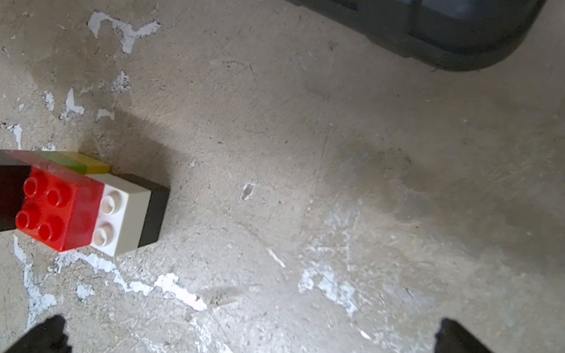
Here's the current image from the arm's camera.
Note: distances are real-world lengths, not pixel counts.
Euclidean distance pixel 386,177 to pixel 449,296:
0.056 m
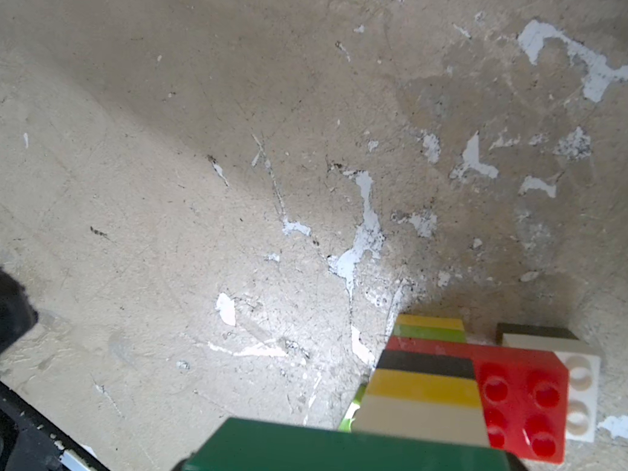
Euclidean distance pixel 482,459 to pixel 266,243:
0.161 m
